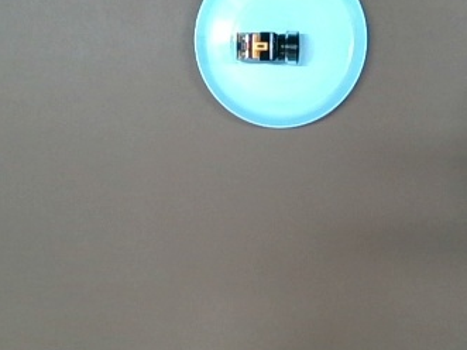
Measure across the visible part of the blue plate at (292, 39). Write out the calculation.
Actual size ≈ 18.4 cm
Endpoints: (195, 39), (366, 39)
Size in the image = 366 − 195 = 171 px
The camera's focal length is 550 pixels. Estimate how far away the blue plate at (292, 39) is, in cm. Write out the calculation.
Distance = focal length × actual size / size in the image = 550 × 18.4 / 171 = 59.2 cm
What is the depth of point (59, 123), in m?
0.630
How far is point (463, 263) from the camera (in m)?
0.645
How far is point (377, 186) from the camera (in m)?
0.632
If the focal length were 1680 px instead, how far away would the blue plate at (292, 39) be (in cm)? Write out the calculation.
Distance = focal length × actual size / size in the image = 1680 × 18.4 / 171 = 180.8 cm
